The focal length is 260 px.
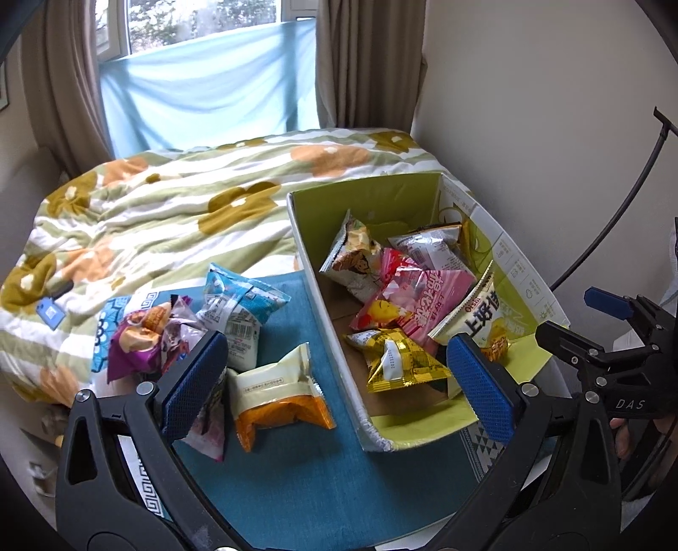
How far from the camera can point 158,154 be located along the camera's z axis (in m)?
0.956

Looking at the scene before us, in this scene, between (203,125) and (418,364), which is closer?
(418,364)

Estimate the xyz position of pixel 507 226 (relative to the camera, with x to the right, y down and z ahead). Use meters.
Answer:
(0.630, -0.129, 0.828)

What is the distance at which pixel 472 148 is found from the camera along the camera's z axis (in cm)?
91.8

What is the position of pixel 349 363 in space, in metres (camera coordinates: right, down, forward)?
(0.013, 0.121, 0.293)

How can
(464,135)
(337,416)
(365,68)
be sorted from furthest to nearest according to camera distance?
(365,68), (464,135), (337,416)

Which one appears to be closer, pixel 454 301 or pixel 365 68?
pixel 454 301

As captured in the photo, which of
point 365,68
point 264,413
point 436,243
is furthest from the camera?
point 365,68

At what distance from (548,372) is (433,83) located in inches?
51.42

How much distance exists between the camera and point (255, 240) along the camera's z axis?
0.645 m

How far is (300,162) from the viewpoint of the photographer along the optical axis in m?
0.872

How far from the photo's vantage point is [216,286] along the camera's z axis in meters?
0.290

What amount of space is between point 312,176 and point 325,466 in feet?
2.725

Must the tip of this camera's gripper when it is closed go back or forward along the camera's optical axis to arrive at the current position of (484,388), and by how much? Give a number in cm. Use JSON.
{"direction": "back", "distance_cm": 5.4}

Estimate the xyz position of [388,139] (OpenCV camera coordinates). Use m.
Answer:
(0.229, -0.557, 1.105)

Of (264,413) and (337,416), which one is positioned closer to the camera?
(264,413)

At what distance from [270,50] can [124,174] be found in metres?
0.916

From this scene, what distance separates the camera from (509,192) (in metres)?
0.782

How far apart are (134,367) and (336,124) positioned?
1.345 metres

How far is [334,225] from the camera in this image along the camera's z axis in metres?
0.359

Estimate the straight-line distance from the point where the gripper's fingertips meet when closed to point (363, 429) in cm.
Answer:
9.2

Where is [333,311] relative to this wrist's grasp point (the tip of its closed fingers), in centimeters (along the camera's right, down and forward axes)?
(-0.7, 3.1, 20.7)

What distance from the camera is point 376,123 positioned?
1.334 meters

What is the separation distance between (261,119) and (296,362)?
1358 millimetres

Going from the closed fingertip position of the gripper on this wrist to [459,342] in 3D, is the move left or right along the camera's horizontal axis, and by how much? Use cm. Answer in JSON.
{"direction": "right", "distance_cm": 5.3}

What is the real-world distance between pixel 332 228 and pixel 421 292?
0.503 ft

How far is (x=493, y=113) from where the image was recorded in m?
0.745
